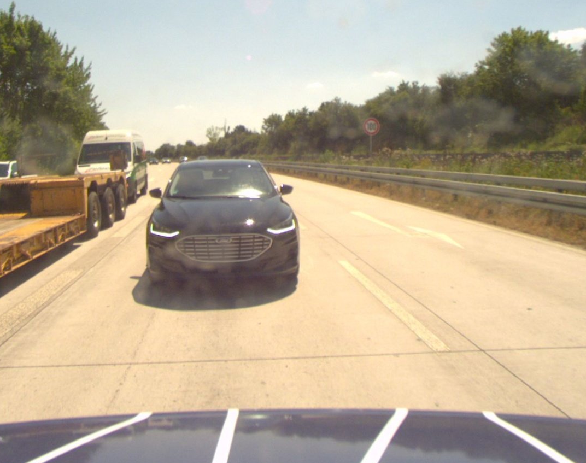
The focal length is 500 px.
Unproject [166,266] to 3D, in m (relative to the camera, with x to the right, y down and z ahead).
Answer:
(-1.29, 0.34, 4.95)

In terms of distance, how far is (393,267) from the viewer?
742cm

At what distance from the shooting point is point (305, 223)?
459 inches

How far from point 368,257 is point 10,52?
110 feet

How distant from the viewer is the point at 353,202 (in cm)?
1601

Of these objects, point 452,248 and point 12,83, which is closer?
point 452,248

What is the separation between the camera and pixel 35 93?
33175 mm

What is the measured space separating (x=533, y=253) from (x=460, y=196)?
14.2ft

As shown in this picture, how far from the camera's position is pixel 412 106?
55.1 m

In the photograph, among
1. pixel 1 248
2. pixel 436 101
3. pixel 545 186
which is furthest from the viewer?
pixel 436 101

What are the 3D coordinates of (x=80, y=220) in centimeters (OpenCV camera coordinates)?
(-382, -20, 853)

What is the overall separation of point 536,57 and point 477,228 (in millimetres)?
31821

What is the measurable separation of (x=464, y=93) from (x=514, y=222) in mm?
36554

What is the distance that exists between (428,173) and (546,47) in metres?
25.7

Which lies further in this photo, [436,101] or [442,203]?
[436,101]

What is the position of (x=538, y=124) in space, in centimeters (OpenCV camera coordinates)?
(1651, -749, 3556)

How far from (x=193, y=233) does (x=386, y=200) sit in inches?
465

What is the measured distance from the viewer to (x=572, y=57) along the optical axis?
117 ft

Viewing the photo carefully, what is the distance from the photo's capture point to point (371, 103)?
61.7 metres

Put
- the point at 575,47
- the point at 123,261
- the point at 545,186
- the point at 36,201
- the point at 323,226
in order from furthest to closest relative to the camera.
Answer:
the point at 575,47
the point at 323,226
the point at 545,186
the point at 36,201
the point at 123,261

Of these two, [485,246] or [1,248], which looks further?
[485,246]

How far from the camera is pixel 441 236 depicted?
9.88 metres

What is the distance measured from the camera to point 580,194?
891 cm
